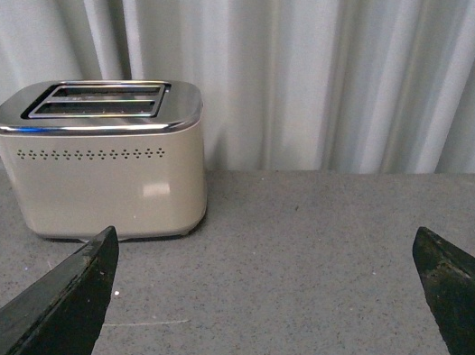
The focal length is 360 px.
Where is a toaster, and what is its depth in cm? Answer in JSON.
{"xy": [103, 161], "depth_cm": 41.8}
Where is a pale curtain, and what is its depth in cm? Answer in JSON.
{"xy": [346, 43], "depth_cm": 57.8}
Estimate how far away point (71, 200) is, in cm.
45.1
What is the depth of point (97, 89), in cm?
50.2
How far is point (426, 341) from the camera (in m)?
0.372
